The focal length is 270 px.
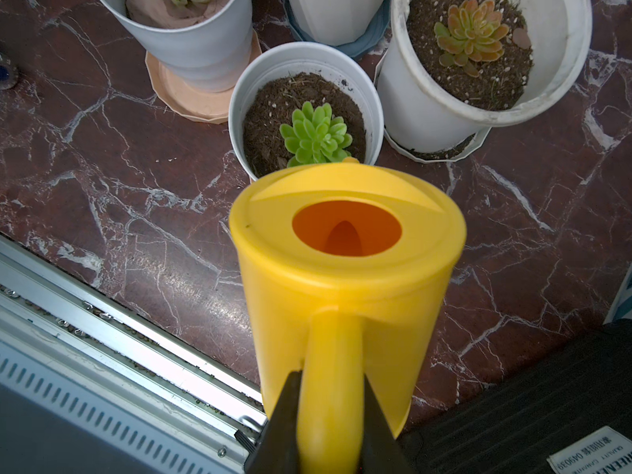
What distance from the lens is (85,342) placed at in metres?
0.333

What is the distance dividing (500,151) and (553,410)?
29.1 centimetres

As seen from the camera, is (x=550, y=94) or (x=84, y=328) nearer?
(x=550, y=94)

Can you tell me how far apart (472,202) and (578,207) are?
15.7cm

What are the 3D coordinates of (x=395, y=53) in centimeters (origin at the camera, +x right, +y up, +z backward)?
(7.3, 15.5, -23.5)

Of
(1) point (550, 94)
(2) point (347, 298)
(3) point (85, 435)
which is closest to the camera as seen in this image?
(2) point (347, 298)

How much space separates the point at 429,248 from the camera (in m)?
0.086

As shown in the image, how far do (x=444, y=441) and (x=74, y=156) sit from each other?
53.3 centimetres

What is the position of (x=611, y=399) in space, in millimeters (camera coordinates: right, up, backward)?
(293, -150, -251)

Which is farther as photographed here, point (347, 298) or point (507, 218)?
point (507, 218)

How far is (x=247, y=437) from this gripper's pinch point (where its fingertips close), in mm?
308

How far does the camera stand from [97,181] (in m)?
0.337

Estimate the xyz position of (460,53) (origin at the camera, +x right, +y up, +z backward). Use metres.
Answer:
(0.137, 0.161, -0.241)

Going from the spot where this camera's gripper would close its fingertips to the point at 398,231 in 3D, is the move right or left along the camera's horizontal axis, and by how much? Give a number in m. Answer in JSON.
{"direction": "right", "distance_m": 0.026}

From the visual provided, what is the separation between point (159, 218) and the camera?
1.109 feet

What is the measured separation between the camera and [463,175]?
1.145ft

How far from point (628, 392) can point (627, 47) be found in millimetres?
438

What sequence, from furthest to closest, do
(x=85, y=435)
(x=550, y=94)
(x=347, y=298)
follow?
(x=85, y=435), (x=550, y=94), (x=347, y=298)

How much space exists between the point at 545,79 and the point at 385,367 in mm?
285

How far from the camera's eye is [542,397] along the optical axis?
11.32 inches

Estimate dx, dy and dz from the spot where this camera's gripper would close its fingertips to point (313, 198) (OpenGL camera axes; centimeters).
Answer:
(-0.6, 6.5, -1.9)

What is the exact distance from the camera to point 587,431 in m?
0.238

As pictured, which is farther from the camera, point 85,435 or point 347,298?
point 85,435

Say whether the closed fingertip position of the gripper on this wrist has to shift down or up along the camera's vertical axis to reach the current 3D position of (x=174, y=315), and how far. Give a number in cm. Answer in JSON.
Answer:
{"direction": "down", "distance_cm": 4.0}

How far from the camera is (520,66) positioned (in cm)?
24.9

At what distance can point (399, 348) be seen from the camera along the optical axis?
0.092 m

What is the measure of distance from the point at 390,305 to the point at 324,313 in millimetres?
20
